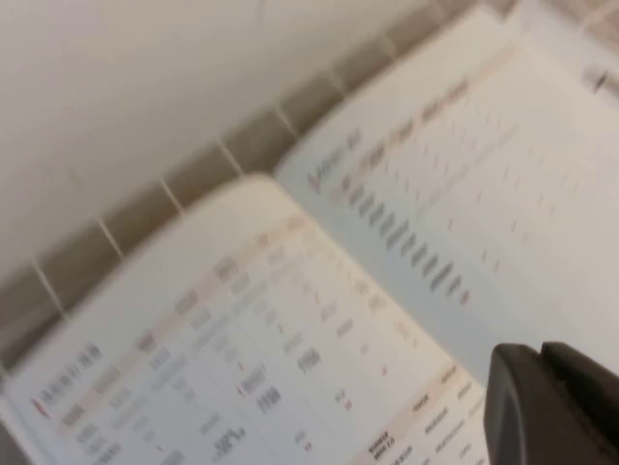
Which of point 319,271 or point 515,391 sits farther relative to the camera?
point 319,271

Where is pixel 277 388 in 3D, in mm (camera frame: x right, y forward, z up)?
(-16, 335, -85)

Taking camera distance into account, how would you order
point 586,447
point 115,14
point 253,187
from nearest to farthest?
point 586,447 < point 115,14 < point 253,187

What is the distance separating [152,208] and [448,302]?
8.69 inches

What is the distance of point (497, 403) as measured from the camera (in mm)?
106

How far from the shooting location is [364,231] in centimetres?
39.7

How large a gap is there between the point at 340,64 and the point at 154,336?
0.25 metres

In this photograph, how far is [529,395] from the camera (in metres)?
0.09

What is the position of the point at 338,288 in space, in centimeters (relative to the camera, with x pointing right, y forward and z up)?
(2.0, 36.4, -3.0)

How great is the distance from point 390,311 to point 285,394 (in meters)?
0.08

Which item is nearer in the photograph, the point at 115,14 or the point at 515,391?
the point at 515,391

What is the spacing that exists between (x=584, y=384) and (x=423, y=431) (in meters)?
0.24

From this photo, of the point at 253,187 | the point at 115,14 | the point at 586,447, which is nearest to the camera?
the point at 586,447

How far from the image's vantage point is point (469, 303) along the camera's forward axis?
37.4 centimetres

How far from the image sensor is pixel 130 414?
0.34 m

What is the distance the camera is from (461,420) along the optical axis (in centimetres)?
32.6

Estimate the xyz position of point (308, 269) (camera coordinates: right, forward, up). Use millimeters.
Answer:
(1, 370, -19)

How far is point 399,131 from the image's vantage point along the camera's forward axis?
437 millimetres

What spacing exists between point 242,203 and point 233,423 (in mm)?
142

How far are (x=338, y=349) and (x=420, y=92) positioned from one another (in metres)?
0.22

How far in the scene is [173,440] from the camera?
0.33 m

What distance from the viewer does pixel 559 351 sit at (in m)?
0.11

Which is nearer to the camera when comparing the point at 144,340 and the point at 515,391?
the point at 515,391
